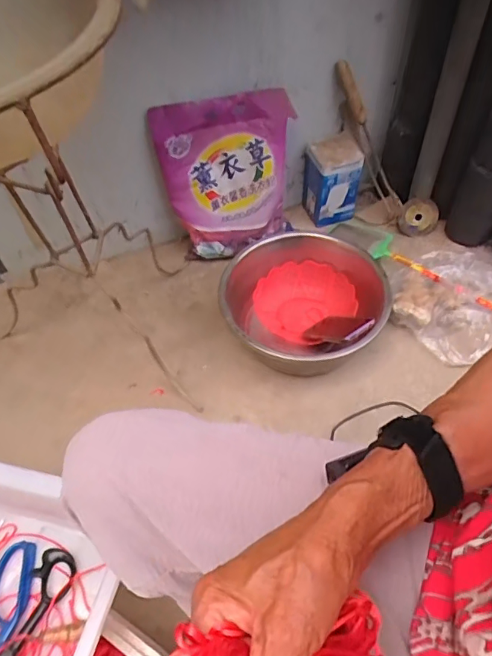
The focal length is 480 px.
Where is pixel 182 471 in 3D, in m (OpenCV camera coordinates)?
(-0.048, 0.108, 0.359)

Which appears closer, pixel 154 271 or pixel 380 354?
pixel 380 354

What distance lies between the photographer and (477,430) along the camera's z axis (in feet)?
0.948

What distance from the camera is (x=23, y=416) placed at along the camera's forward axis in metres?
0.906

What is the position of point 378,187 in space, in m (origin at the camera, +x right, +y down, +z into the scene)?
(0.318, -0.337, 1.151)

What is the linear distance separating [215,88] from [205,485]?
0.892 metres

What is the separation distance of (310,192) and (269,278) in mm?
279

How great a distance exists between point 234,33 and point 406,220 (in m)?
0.549

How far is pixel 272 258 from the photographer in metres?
1.007

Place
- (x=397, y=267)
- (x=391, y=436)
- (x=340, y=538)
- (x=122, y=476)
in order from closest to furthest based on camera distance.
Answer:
(x=340, y=538), (x=391, y=436), (x=122, y=476), (x=397, y=267)

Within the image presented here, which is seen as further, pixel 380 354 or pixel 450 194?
pixel 450 194

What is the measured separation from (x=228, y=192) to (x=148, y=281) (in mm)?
271

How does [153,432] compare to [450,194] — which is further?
[450,194]

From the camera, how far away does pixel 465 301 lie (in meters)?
0.961

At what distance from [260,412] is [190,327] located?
25.8 cm

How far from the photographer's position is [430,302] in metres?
0.955

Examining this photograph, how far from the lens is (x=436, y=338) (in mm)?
942

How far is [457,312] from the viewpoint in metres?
0.942

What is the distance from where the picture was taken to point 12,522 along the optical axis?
643mm

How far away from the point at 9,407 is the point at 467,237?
41.59 inches

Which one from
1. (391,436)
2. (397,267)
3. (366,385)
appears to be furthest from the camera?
(397,267)

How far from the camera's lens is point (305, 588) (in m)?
0.234

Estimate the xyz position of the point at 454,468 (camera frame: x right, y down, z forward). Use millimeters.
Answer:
(125, 84, 288)
